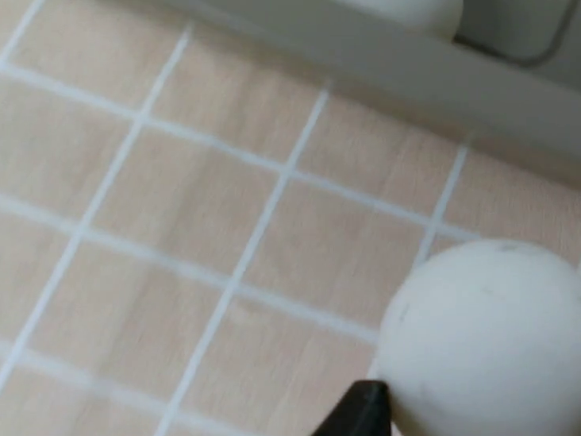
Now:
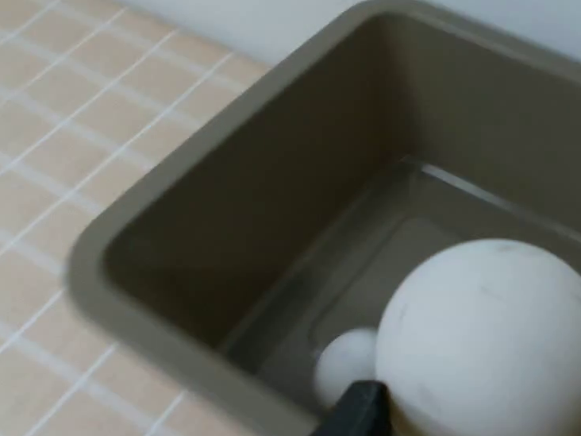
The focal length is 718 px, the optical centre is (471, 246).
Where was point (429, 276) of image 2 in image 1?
moved
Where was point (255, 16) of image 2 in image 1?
out of view
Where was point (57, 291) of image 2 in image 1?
out of view
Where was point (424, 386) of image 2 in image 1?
moved
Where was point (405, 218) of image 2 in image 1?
out of view
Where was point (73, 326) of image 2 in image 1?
out of view
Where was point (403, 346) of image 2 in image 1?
moved
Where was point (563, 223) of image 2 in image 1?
out of view
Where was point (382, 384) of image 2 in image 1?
on the gripper
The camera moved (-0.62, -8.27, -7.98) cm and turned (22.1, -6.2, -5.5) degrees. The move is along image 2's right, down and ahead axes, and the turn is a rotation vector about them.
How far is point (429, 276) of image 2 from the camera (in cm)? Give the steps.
Match in image 1: it moved, so can't triangulate
Depth ≈ 11.2 cm
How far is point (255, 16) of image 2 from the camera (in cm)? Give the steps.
Match in image 1: out of view, so can't triangulate
Depth ≈ 46.4 cm
